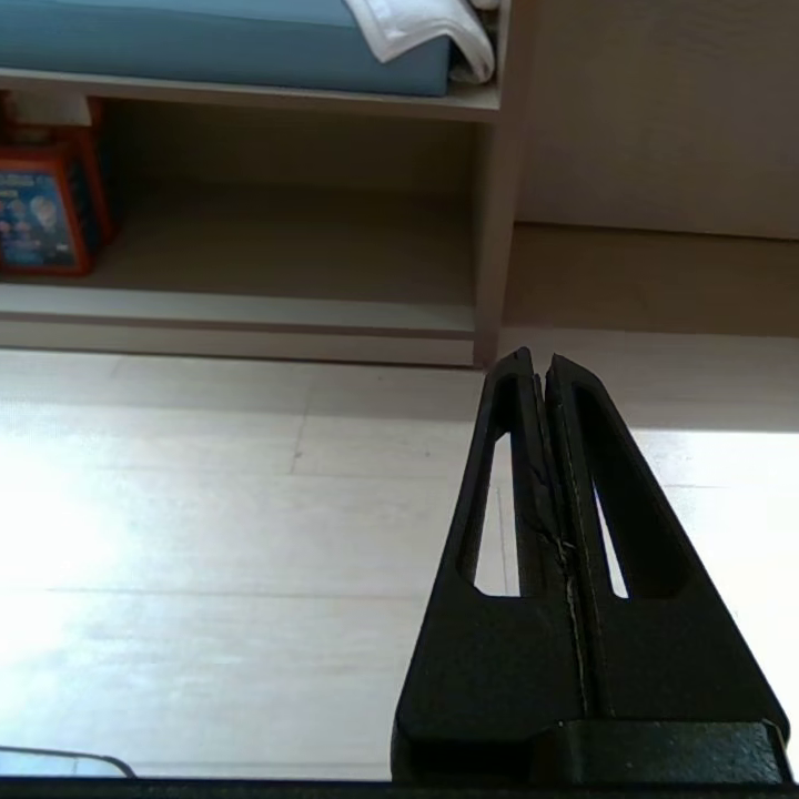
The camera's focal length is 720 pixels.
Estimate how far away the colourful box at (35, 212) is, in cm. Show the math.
Real size ~ 19.4 cm
Endpoints: (18, 145), (52, 273)
Size in the image = sqrt((52 - 18)**2 + (273 - 145)**2) = 132 px
Distance from the camera = focal length * real size / size in the image = 720 * 19.4 / 132 = 105.8 cm
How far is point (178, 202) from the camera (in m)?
1.34
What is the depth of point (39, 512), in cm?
88.3
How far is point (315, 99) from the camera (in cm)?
89.2
